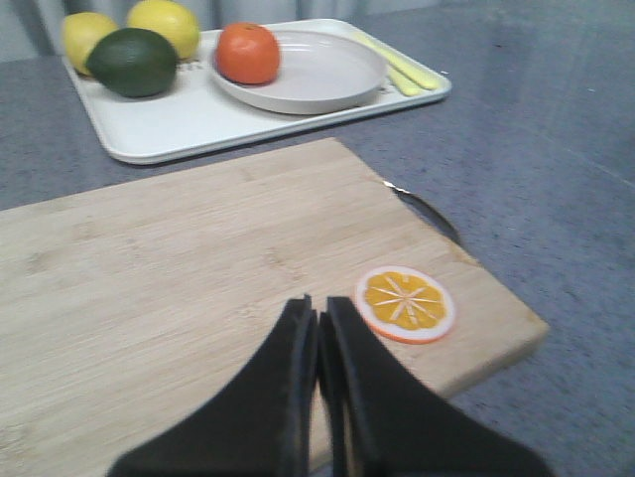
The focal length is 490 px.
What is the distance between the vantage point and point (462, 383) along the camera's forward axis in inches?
10.19

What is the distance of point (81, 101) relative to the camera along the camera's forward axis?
497 mm

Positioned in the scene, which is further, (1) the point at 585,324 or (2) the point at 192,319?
(1) the point at 585,324

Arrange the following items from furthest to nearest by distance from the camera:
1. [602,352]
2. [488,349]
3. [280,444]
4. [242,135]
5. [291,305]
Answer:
[242,135] > [602,352] > [488,349] > [291,305] > [280,444]

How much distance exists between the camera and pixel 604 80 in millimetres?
630

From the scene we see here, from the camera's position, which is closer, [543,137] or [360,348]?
[360,348]

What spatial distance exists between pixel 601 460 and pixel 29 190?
0.411m

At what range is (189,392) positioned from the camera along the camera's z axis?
0.238m

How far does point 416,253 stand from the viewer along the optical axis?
0.325m

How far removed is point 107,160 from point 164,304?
19.4 cm

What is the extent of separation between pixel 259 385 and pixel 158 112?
45.1cm

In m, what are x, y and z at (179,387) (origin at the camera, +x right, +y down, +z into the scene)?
(-0.068, 0.083, 0.239)

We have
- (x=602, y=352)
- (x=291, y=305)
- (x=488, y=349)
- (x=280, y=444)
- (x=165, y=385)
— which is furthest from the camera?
(x=602, y=352)

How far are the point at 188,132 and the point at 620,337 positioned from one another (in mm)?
378

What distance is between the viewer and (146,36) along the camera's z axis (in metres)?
0.474

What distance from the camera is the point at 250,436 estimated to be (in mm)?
64

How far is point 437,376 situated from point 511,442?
0.202 metres

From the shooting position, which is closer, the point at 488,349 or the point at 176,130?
the point at 488,349

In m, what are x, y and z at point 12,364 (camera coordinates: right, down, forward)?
(-0.151, 0.073, 0.243)

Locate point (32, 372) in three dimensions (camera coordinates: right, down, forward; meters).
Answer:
(-0.140, 0.076, 0.240)

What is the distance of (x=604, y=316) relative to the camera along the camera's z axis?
31.4cm

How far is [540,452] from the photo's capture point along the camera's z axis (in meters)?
0.241

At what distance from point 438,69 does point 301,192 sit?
355 mm
